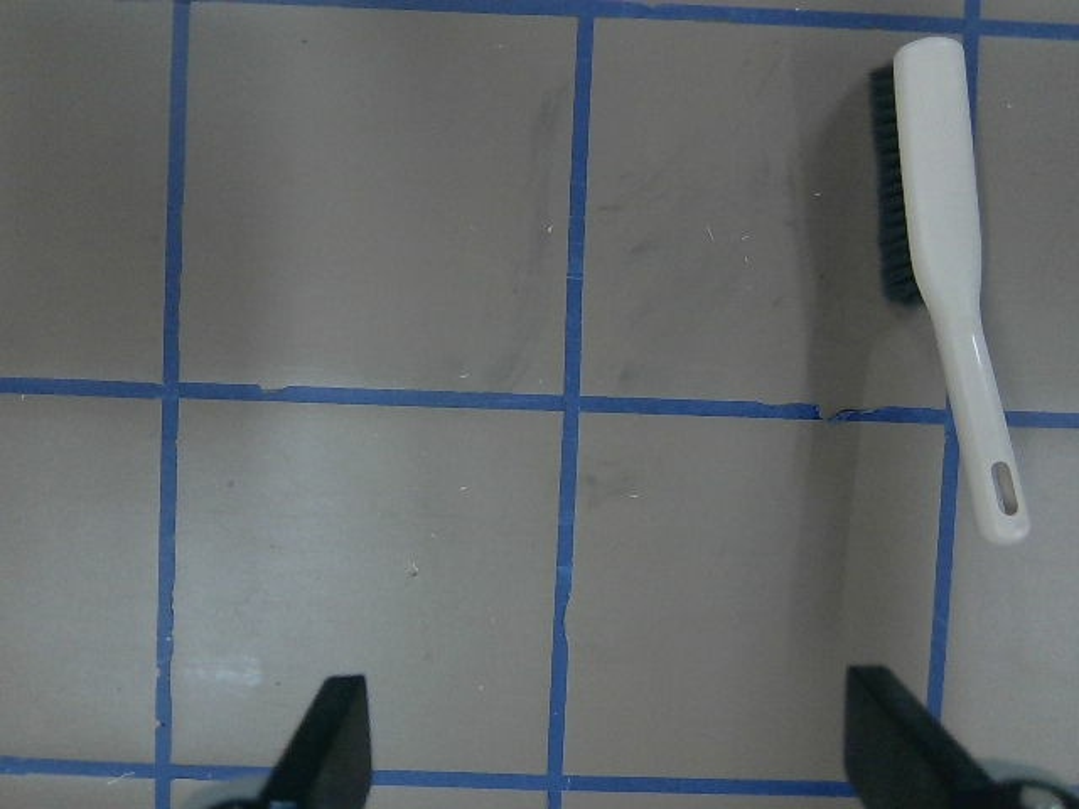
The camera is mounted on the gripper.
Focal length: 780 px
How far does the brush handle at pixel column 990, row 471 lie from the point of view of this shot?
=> approx. 404 mm
